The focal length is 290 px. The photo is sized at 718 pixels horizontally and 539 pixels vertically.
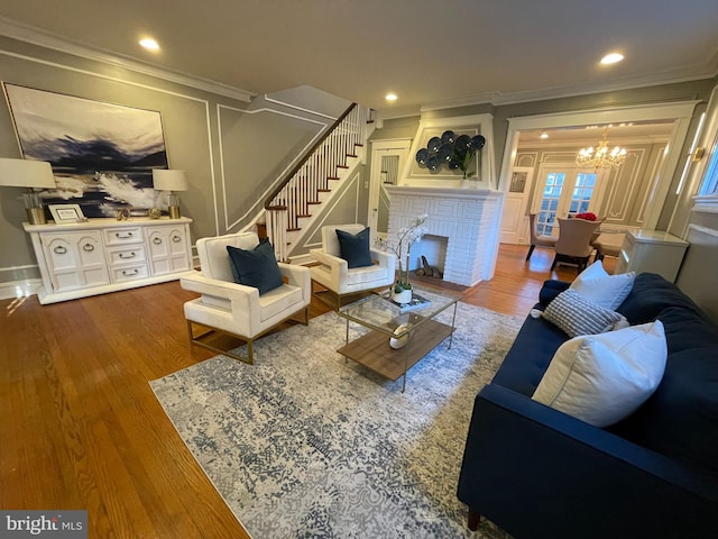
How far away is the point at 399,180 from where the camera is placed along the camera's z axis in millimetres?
4906

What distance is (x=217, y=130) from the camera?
4215 mm

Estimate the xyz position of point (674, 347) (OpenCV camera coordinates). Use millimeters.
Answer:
(1325, 327, 1211)

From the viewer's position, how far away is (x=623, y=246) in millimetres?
3498

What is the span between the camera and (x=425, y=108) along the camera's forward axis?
448 cm

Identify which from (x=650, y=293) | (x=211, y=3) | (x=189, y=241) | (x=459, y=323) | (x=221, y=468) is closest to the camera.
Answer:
(x=221, y=468)

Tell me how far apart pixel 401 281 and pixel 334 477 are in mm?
1535

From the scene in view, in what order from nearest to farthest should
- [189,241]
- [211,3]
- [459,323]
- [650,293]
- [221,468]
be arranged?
[221,468] → [650,293] → [211,3] → [459,323] → [189,241]

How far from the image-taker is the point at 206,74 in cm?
366

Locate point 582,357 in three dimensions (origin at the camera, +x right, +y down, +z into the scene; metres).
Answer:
(0.74, 0.29, 0.95)

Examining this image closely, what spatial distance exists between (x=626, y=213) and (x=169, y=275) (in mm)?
8855

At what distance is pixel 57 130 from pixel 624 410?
4.97m

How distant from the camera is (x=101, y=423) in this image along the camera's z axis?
5.30 feet

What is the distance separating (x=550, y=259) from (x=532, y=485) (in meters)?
6.28

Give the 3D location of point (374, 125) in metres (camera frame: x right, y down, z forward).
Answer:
(0.28, -2.64, 5.28)

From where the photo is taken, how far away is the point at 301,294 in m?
2.69

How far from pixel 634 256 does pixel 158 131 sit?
218 inches

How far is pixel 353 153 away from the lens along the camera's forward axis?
5.38 metres

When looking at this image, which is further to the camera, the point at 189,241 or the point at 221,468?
the point at 189,241

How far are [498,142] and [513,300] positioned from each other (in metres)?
2.22

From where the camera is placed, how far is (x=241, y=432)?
5.28ft

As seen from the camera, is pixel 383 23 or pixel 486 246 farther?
pixel 486 246

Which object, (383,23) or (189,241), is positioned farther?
(189,241)
